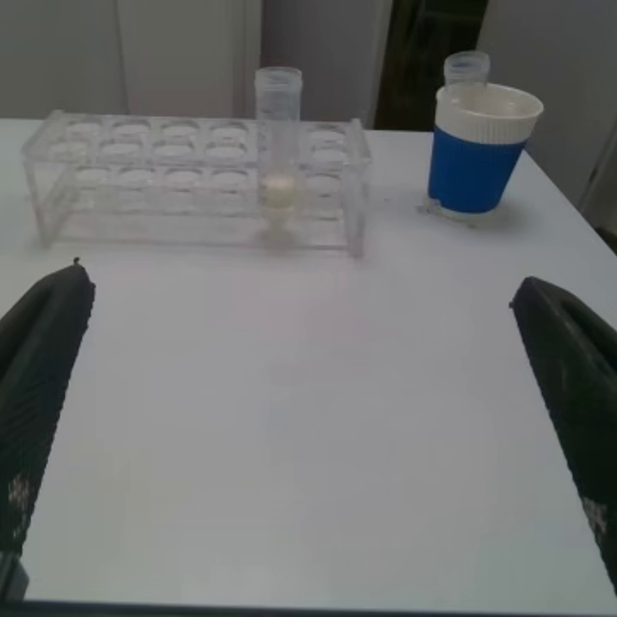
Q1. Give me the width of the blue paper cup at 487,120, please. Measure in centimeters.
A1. 6.1

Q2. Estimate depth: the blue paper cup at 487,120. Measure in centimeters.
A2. 39.4

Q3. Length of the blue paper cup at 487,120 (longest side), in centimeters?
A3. 10.2

